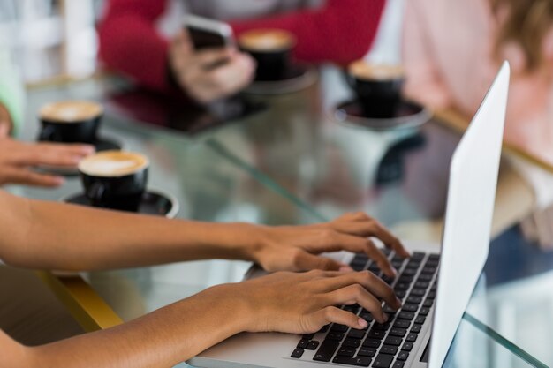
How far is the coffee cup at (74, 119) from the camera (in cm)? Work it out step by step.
Edge pixels: (38, 115), (102, 116)
Real size ≈ 8.3 cm
Size in the image = √((102 - 38)² + (116 - 115)²) = 64 px
Focal length ≈ 1250 px
Depth = focal length × real size / size in the image = 1250 × 8.3 / 64 = 162.1 cm
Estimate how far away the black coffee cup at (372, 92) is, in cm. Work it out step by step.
Edge pixels: (376, 63), (376, 118)
Real size ≈ 7.4 cm
Size in the image = 118 - 63 = 55 px
Depth = focal length × real size / size in the image = 1250 × 7.4 / 55 = 168.2 cm
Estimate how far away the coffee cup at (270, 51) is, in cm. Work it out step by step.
Edge pixels: (237, 41), (295, 41)
Real size ≈ 8.8 cm
Size in the image = 295 - 237 = 58 px
Depth = focal length × real size / size in the image = 1250 × 8.8 / 58 = 189.7 cm
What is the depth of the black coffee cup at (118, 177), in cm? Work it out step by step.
Edge pixels: (78, 167), (149, 167)
Real size ≈ 8.3 cm
Size in the image = 149 - 78 = 71 px
Depth = focal length × real size / size in the image = 1250 × 8.3 / 71 = 146.1 cm
